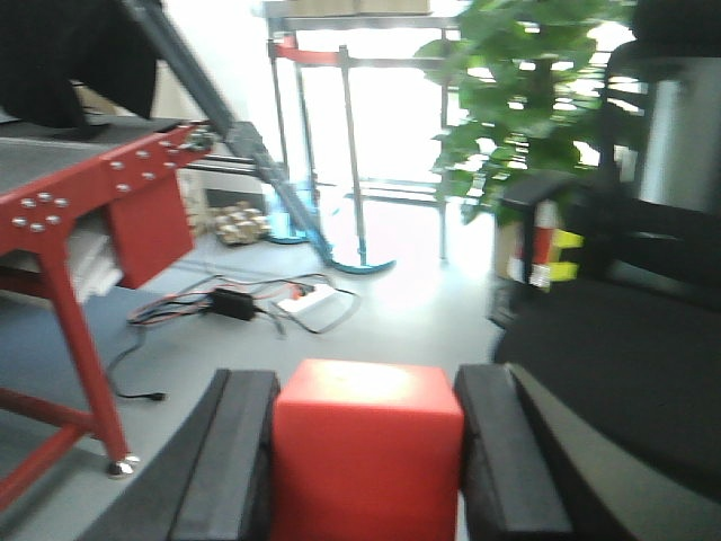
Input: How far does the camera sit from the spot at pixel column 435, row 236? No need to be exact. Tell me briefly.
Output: 2419 millimetres, roughly.
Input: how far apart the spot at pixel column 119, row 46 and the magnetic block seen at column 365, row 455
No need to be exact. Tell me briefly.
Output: Looks like 1374 millimetres.
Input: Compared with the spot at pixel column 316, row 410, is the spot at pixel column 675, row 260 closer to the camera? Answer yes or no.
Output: No
